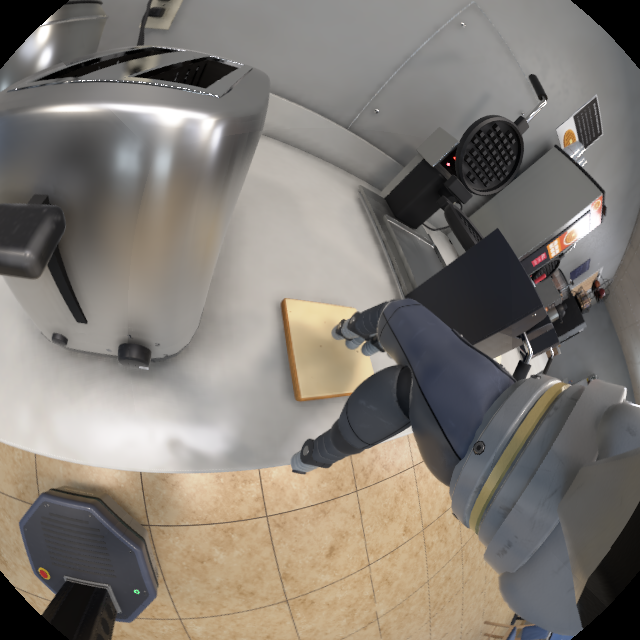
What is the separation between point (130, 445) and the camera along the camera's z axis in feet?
0.40

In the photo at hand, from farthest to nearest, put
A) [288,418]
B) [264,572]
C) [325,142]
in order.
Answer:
[264,572], [325,142], [288,418]

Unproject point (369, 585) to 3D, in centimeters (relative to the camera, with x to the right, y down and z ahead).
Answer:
(28.7, 153.7, 79.0)

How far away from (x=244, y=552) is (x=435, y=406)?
3.951 ft

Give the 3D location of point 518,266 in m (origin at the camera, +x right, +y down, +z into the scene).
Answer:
(0.246, -0.066, 0.228)

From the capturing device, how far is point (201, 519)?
681 mm

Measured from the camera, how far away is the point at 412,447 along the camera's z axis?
1454mm

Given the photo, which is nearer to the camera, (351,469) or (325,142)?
(325,142)

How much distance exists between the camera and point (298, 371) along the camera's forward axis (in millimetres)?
215

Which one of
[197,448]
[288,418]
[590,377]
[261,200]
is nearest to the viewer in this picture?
[197,448]

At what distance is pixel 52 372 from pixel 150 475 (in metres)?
0.93

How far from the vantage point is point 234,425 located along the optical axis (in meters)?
0.17

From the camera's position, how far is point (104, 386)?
127 mm

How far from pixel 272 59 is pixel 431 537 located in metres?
2.45

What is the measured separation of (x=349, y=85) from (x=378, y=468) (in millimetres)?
1680

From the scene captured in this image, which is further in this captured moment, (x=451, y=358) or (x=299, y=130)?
(x=299, y=130)

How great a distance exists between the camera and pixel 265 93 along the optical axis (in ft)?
0.27

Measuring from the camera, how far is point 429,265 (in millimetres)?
512

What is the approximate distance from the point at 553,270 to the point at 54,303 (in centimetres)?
153.5

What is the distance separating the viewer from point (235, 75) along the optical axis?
80 millimetres

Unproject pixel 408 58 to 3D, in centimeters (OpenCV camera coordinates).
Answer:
(19.7, -58.3, 29.3)

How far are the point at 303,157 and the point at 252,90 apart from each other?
1.593ft

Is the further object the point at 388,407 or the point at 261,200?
the point at 261,200
